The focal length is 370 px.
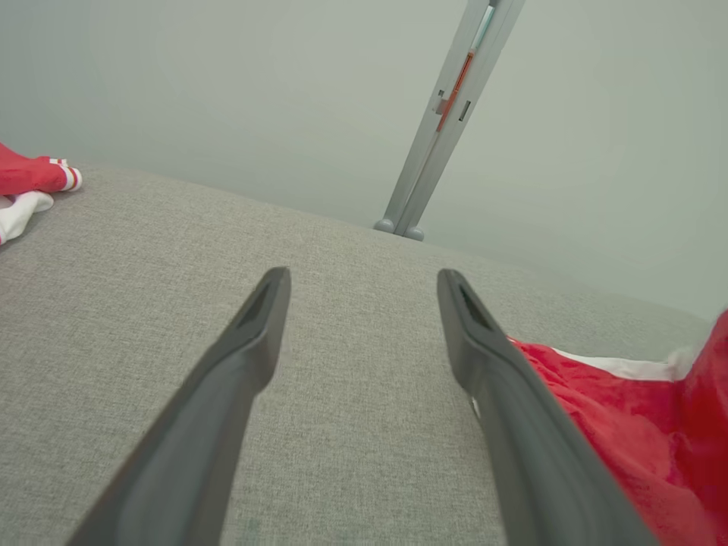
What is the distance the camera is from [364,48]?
1.881 feet

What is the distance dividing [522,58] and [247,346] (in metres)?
0.692

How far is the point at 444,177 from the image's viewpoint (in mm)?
713

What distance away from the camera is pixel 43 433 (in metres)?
0.176

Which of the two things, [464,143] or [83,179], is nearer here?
[83,179]

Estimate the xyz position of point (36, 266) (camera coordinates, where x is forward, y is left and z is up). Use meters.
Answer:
(0.248, 0.231, 0.004)

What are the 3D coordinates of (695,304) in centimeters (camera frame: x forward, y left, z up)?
(93.7, -84.5, -8.0)

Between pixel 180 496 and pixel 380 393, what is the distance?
21.0 cm

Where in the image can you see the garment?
(663, 425)

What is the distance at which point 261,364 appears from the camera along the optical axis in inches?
3.12

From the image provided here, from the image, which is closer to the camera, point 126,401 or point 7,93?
point 126,401

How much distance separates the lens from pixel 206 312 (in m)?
0.261

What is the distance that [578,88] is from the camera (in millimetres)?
619

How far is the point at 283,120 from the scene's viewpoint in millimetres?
638

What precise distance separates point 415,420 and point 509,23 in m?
0.609

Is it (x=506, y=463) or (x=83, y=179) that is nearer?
(x=506, y=463)

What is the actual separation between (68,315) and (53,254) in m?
0.067

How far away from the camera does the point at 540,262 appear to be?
2.761ft
